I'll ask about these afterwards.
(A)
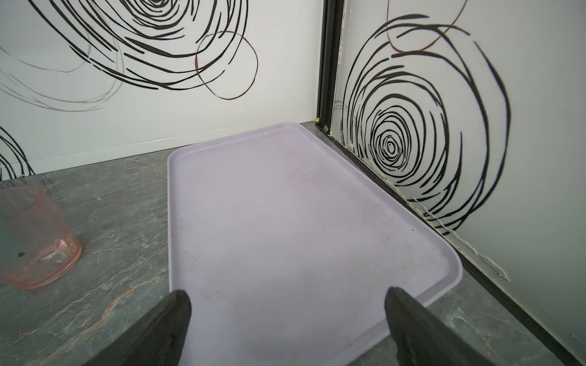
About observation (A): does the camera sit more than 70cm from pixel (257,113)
no
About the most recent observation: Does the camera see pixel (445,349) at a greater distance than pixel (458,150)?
no
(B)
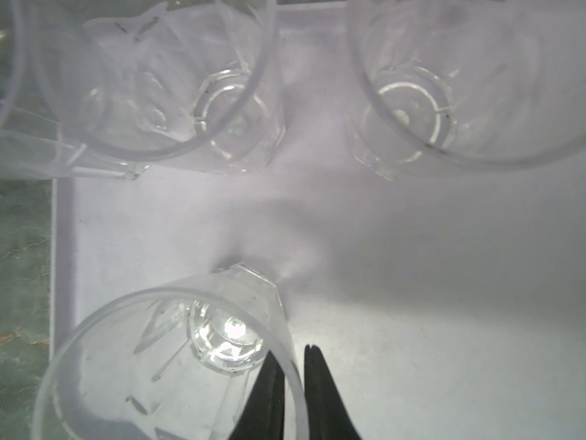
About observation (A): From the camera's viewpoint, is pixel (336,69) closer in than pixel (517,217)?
no
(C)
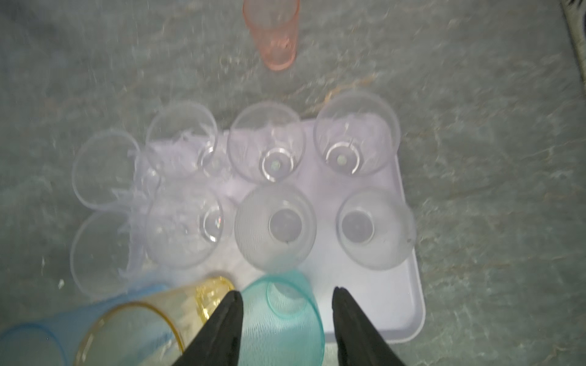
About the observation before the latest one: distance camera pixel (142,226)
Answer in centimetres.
17.3
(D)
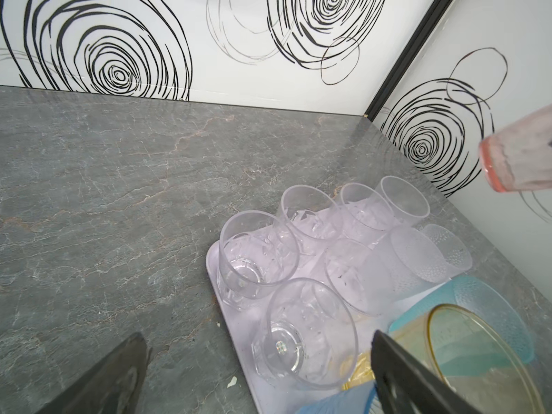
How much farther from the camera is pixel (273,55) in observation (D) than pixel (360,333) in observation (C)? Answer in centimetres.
51.8
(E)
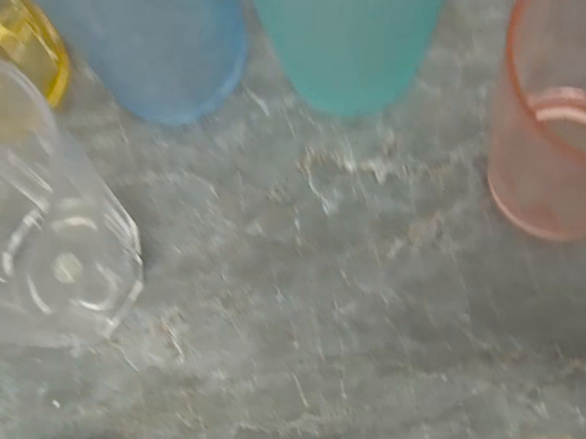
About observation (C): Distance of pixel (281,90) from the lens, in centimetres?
32.6
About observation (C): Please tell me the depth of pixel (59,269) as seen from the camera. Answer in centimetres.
31.4
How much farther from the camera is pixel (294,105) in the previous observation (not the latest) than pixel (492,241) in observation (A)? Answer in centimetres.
46.9
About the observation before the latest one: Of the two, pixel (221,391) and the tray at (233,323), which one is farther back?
tray at (233,323)
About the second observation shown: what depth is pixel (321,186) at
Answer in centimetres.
16.0
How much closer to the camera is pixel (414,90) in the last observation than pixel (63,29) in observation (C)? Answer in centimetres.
13.7
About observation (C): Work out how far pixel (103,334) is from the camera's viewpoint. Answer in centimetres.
15.1
